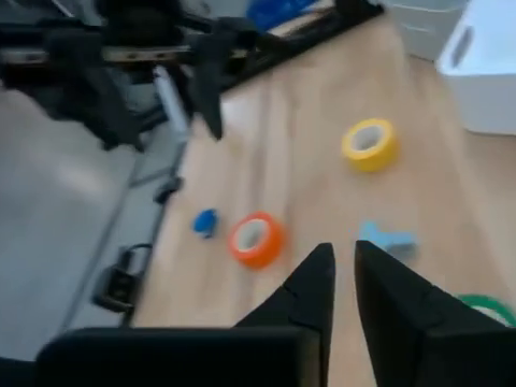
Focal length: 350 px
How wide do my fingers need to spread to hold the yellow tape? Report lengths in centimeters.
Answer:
5.8 cm
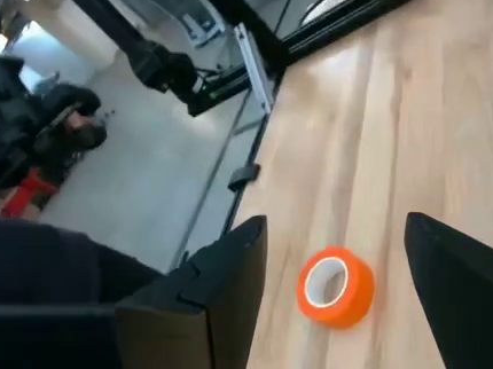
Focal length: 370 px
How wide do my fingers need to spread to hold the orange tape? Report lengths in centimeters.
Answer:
6.4 cm
